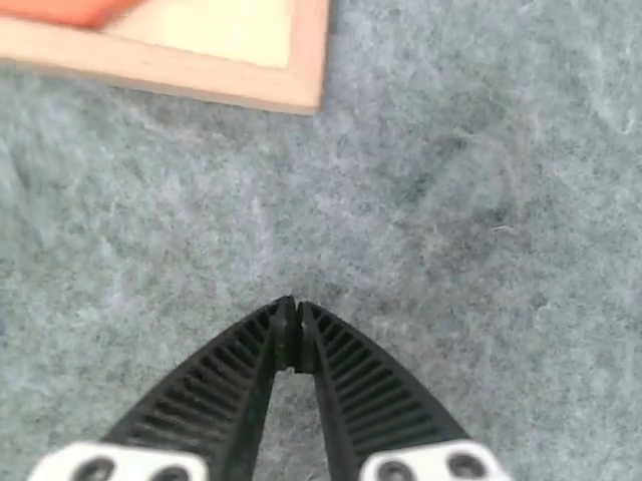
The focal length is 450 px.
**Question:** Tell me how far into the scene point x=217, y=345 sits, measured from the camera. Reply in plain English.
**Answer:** From where the picture was taken, point x=217, y=345 is about 0.103 m away.

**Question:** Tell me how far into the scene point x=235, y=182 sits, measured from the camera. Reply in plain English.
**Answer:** From where the picture was taken, point x=235, y=182 is about 0.132 m away.

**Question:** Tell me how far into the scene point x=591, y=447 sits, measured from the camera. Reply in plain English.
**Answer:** From where the picture was taken, point x=591, y=447 is about 0.150 m away.

